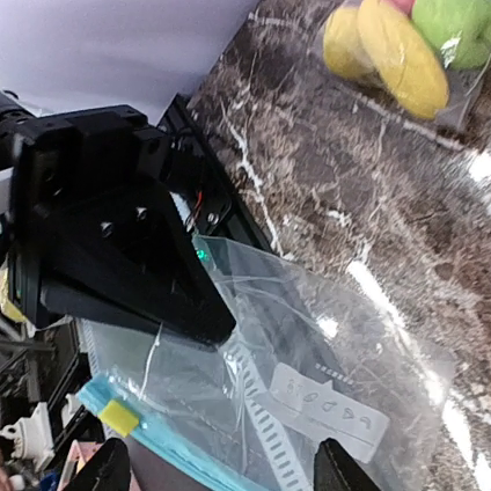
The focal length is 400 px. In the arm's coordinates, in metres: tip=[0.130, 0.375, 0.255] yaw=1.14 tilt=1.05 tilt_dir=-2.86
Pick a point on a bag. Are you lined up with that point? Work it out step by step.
Bag: at (420, 39)
Where the gripper would land if it went straight down: (470, 383)
Gap right in the image ≈ 0.031 m, ignoring height (the point only appears left of the landing spot because of the viewpoint)
Gap up in the image ≈ 0.260 m
Image right, in the arm's axes = (cos(yaw), sin(yaw)) = (cos(1.14), sin(1.14)) = (0.418, 0.909)
Image up, in the arm's axes = (-sin(yaw), cos(yaw)) = (-0.909, 0.418)
Move = gap right * image right + gap up * image up = 0.031 * (0.418, 0.909) + 0.260 * (-0.909, 0.418) = (-0.223, 0.137) m
Goal = tip + move = (0.130, 0.375) + (-0.223, 0.137) = (-0.093, 0.512) m
Distance to move = sqrt((-0.223)^2 + 0.137^2) = 0.262 m
Lined up (within 0.02 m)? 0.262 >= 0.02, so no
